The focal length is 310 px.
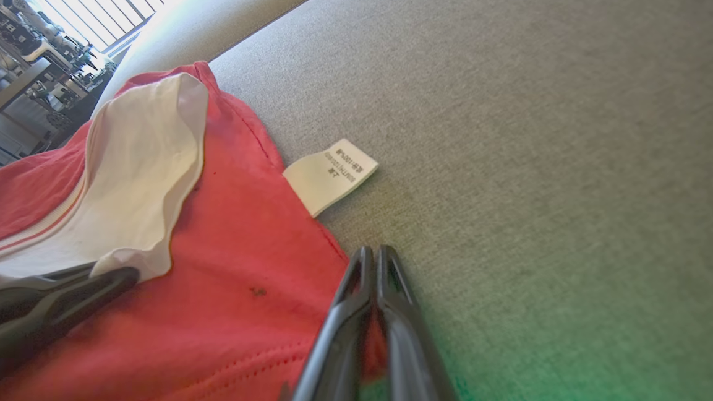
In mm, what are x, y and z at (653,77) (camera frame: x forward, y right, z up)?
(94, 95, 40)

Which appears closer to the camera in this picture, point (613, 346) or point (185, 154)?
point (613, 346)

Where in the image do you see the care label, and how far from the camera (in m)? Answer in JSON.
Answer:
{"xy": [329, 174], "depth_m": 0.121}

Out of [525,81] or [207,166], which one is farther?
[207,166]

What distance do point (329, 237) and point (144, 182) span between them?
11.2 cm

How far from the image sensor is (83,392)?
0.099 meters

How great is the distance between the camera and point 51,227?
0.571 ft

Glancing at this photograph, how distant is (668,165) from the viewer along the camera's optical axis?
77 mm

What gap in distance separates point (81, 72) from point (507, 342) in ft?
10.826

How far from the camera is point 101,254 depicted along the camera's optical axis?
14.2 centimetres

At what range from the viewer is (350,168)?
0.119 meters

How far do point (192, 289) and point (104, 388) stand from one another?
41mm

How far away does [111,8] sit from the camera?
295.9 cm

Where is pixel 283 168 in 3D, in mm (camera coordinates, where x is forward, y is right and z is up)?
(134, -31, 13)

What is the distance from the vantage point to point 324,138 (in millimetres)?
140

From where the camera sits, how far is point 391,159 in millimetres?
116

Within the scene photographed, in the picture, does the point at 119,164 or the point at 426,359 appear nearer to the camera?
the point at 426,359

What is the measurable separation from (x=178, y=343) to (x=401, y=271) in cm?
7.7
